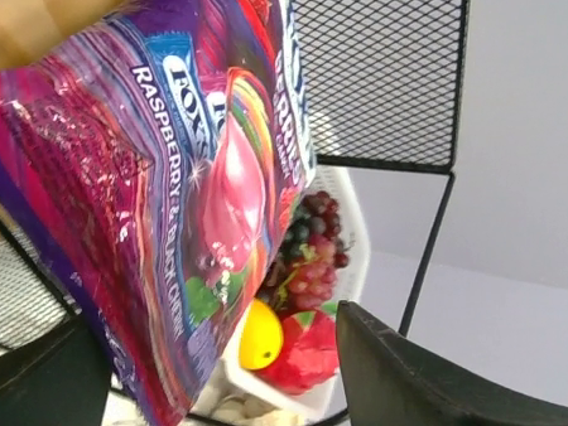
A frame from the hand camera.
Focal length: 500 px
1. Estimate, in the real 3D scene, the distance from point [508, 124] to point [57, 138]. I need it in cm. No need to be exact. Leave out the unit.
47
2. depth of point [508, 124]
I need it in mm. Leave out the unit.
489
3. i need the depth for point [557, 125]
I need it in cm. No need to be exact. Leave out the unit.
47
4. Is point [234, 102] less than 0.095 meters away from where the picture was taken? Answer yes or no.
no
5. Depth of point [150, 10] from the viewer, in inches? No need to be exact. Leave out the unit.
5
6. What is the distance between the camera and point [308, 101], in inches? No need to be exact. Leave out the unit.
10
